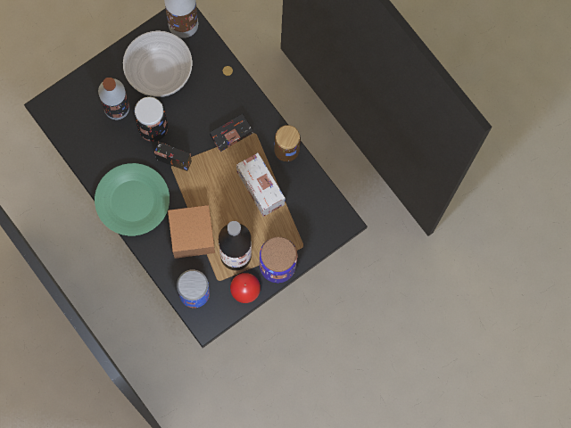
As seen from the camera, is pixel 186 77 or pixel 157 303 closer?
pixel 186 77

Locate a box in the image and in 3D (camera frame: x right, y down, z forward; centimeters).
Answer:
(260, 185), at (-5.9, -7.0, 336.0)

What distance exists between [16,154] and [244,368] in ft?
3.269

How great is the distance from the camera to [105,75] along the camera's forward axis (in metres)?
3.495

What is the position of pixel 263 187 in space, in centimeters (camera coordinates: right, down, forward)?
(-5.3, -6.3, 335.8)

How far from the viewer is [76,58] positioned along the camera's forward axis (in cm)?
450.1

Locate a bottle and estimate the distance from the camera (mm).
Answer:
[113,98], 3330 mm

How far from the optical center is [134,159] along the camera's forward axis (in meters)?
3.445

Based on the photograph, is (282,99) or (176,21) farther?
(282,99)

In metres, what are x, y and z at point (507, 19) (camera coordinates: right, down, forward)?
(0.726, -0.638, 4.563)

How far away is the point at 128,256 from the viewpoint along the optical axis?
435.2 cm

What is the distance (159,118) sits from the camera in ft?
10.896

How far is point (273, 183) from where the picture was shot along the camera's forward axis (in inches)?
132.33

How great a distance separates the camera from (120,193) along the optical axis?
11.219 ft

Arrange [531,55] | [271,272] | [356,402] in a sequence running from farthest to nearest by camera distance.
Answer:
1. [531,55]
2. [356,402]
3. [271,272]

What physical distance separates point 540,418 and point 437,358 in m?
0.359

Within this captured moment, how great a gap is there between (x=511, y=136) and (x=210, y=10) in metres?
1.061

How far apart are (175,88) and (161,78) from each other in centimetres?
5.5

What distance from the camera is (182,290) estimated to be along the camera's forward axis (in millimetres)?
3259
